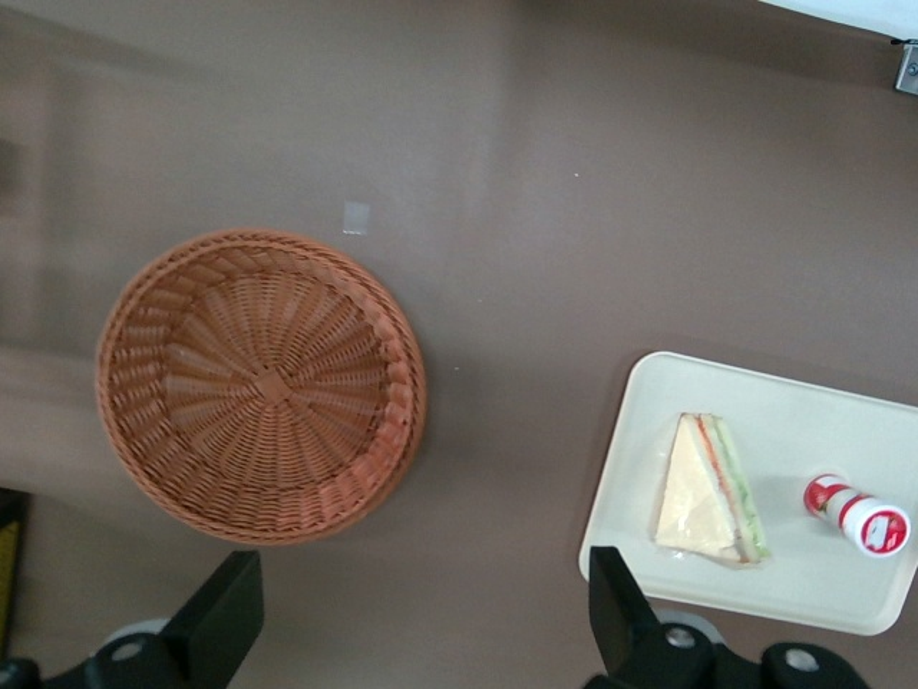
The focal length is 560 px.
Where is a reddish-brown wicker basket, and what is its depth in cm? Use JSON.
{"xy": [258, 388], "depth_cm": 54.5}
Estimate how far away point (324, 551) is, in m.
0.588
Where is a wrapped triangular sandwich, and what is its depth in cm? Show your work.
Location: (710, 491)
Edges: (709, 557), (730, 441)
Size in the image = sqrt((730 - 709)**2 + (557 - 441)**2) = 118 px
Actual size ~ 12.2 cm
Distance from the camera = focal length * actual size / size in the image = 560 * 12.2 / 118 = 57.9 cm
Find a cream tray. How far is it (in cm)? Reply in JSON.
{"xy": [845, 431], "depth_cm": 59.1}
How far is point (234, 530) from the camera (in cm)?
52.1
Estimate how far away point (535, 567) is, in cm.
60.2
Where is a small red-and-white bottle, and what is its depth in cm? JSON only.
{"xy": [858, 516], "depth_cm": 52.6}
